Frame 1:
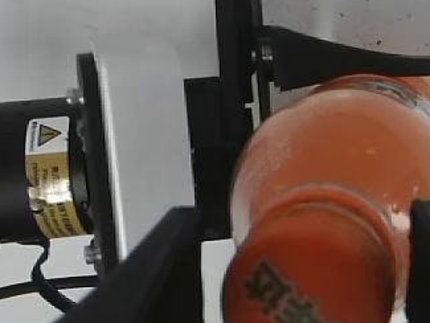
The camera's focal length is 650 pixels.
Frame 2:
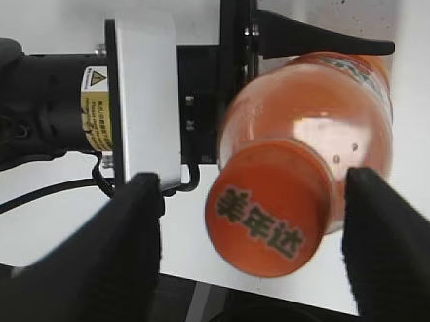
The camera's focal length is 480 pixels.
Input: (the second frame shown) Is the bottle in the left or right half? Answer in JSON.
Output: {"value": "right"}
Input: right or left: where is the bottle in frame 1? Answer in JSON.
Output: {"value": "right"}
